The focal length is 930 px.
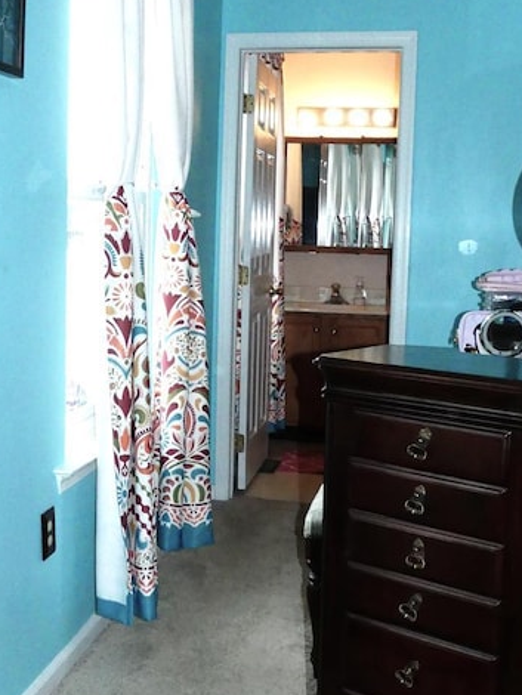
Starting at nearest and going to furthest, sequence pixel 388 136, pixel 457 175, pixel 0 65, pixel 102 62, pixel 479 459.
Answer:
pixel 479 459, pixel 0 65, pixel 102 62, pixel 457 175, pixel 388 136

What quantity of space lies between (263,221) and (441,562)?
334 cm

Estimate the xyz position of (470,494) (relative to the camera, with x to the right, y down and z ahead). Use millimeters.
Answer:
(364, 255, 1647)

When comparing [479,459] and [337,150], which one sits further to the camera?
[337,150]

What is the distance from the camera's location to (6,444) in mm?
2230

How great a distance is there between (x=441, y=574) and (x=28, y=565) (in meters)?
1.16

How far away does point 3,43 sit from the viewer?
207cm

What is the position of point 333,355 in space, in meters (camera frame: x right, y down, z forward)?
(0.14, 0.01, 1.80)

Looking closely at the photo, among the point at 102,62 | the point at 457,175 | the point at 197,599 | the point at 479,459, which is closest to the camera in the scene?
the point at 479,459

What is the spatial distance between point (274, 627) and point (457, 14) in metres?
2.75

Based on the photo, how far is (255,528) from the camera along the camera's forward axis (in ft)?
13.3

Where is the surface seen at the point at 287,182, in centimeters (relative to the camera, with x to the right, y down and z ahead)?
(17, -107, 596)

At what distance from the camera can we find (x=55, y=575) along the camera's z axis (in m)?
2.57

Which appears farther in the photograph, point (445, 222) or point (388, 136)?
point (388, 136)

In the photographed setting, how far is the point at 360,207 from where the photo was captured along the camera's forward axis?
5.94 meters

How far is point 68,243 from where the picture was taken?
2.62 meters

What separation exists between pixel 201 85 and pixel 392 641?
280 cm

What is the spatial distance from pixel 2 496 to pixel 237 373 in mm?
2346

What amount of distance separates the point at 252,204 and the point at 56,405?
87.5 inches

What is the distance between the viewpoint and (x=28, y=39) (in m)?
2.24

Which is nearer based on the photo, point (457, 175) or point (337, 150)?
point (457, 175)

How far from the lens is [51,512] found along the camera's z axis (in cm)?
251

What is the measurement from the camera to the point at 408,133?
4.22 m
